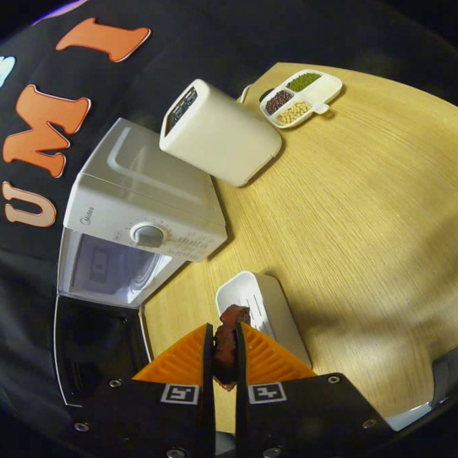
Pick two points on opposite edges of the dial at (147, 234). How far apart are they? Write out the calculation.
Real size ≈ 4.8 cm
Edge pixels: (129, 232), (164, 237)
Size in the image = √((164 − 129)² + (237 − 232)²) = 35 px
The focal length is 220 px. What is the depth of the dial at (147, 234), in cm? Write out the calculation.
Distance from the camera = focal length × real size / size in the image = 220 × 4.8 / 35 = 30.2 cm
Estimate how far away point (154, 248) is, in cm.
31.9
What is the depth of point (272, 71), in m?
0.441
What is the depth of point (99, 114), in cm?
50.1
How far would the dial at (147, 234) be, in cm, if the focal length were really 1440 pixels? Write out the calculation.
Distance from the camera = focal length × real size / size in the image = 1440 × 4.8 / 35 = 197.5 cm
